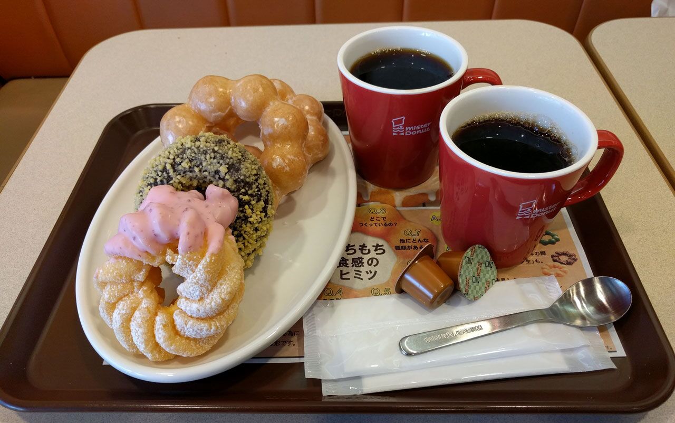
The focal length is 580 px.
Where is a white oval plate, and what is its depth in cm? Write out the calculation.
Position in the image: (266, 279)
Endpoints: (88, 336), (355, 204)
Size in the image = sqrt((355 - 88)^2 + (336 - 204)^2) = 298 px
Physical size: about 18.0 cm
Depth = focal length * physical size / size in the image = 580 * 18.0 / 298 = 35.0 cm
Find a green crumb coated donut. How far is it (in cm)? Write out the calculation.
Position in the image: (221, 173)
Endpoints: (166, 147), (272, 219)
Size in the image = sqrt((272 - 166)^2 + (219 - 147)^2) = 128 px
Physical size: about 7.3 cm
Depth = focal length * physical size / size in the image = 580 * 7.3 / 128 = 33.1 cm
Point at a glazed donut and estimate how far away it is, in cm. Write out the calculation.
Position in the image: (190, 259)
Endpoints: (146, 355), (209, 186)
Size in the image = sqrt((209 - 146)^2 + (355 - 186)^2) = 180 px
Physical size: about 9.2 cm
Depth = focal length * physical size / size in the image = 580 * 9.2 / 180 = 29.6 cm
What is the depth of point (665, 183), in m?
0.41
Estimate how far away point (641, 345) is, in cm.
31.6
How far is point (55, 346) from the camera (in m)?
0.33
